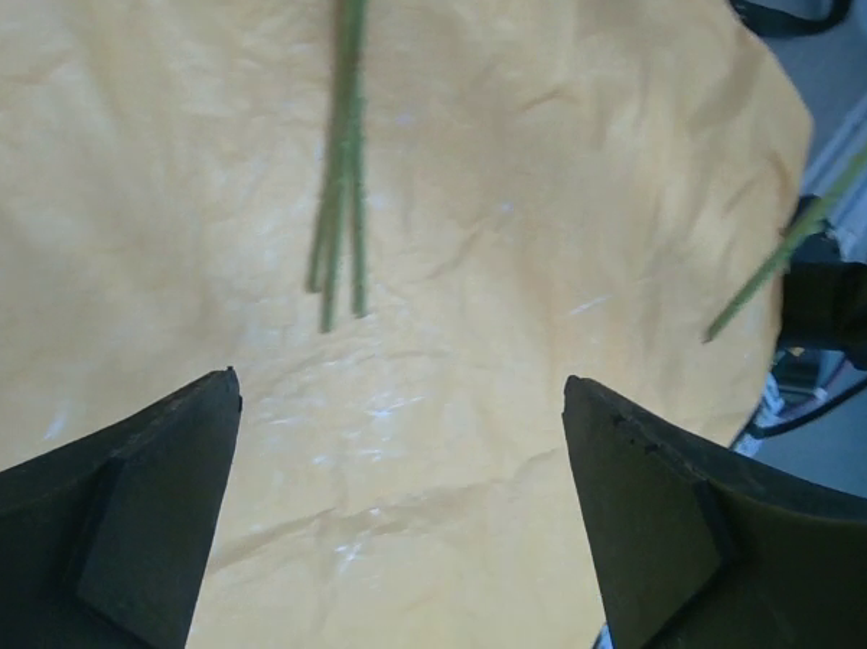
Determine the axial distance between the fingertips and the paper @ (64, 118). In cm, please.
roughly 12.5cm
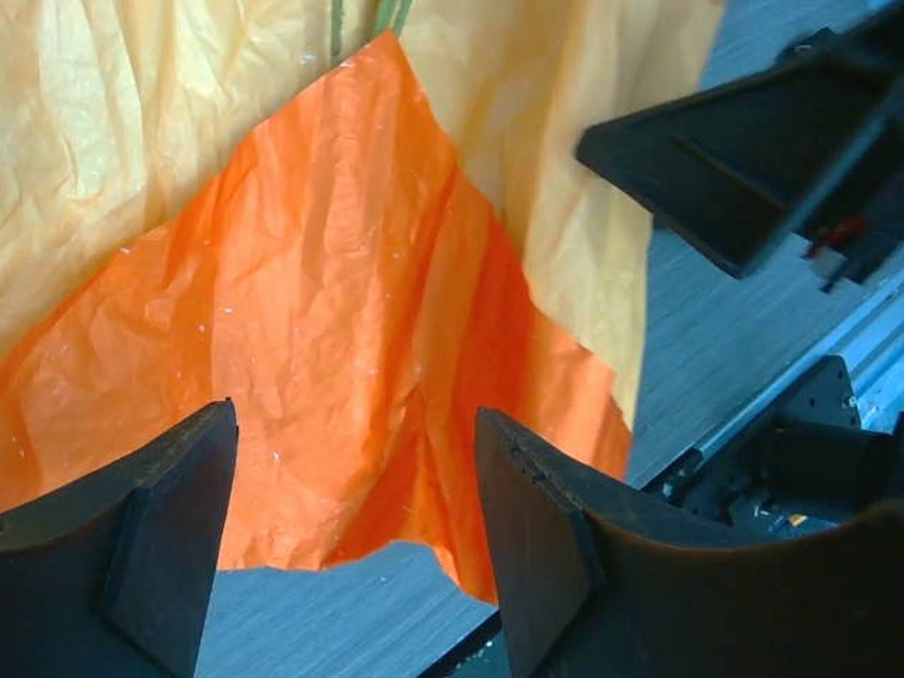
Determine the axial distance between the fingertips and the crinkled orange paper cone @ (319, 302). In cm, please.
roughly 10.2cm
